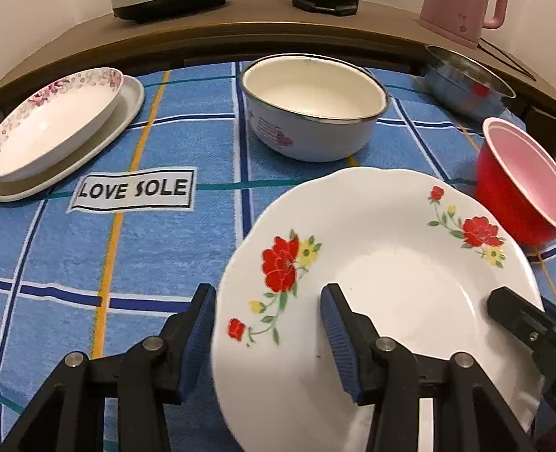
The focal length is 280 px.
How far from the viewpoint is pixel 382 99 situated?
16.7cm

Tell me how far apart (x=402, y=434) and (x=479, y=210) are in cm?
14.4

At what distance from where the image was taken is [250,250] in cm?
11.7

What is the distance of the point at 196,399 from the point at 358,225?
0.381ft

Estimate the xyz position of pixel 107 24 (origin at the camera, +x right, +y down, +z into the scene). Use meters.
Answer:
(-0.316, -0.377, 0.339)

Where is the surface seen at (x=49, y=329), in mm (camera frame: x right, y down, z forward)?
(-126, 59, 106)

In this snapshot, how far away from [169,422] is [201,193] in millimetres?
132

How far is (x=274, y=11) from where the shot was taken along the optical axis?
32.0 cm

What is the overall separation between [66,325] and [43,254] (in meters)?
0.06

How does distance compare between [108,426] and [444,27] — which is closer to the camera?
[108,426]

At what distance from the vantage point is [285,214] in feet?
0.43

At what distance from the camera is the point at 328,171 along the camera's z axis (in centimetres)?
18.5

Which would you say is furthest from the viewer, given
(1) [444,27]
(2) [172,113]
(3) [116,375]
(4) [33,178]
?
(1) [444,27]

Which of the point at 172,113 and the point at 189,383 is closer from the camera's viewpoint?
the point at 189,383

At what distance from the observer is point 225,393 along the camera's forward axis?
0.265 feet

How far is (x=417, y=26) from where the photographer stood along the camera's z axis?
0.39 metres

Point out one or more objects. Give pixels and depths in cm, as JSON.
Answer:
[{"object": "steel bowl", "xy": [465, 82], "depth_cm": 21.0}, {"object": "blue checked cloth", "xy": [38, 269], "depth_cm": 12.6}, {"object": "white enamel bowl", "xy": [313, 107], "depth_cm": 21.6}, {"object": "wooden shelf", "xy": [263, 17], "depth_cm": 28.9}, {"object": "oval plate", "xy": [53, 130], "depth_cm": 20.5}]

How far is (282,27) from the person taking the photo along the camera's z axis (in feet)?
0.91
